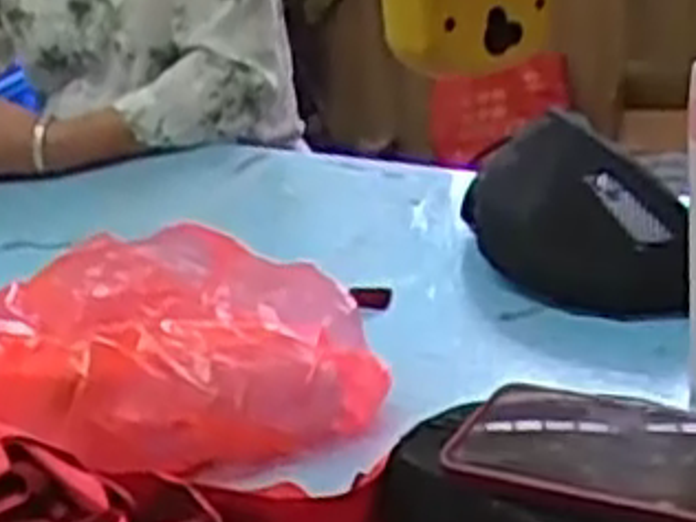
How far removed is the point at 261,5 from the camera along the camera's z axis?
1344 millimetres

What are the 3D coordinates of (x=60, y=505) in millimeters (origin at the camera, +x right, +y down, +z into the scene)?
(-136, 117, 650)

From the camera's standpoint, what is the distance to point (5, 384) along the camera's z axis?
2.589 feet

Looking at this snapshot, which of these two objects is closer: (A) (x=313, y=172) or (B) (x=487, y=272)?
(B) (x=487, y=272)

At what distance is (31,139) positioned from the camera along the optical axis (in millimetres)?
1256

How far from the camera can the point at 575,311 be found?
951 millimetres

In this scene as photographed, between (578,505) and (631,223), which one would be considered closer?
(578,505)

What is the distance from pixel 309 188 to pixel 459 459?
22.37 inches

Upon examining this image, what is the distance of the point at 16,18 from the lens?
4.987ft

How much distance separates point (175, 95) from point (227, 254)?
0.427m

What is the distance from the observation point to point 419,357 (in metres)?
0.912

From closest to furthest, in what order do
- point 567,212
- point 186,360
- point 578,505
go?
point 578,505 → point 186,360 → point 567,212

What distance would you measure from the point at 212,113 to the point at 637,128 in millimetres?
1554

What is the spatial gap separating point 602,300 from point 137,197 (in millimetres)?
454

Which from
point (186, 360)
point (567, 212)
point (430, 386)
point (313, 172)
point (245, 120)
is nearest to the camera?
point (186, 360)

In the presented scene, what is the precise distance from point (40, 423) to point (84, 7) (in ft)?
2.473

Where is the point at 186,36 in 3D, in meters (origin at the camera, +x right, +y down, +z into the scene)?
(-0.164, -0.229, 1.376)

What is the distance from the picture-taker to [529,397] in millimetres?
706

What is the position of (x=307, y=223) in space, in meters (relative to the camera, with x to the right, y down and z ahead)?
(-0.035, -0.033, 1.164)

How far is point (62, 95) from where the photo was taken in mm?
1586

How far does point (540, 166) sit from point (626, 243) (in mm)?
101

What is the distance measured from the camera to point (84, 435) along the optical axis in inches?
30.02
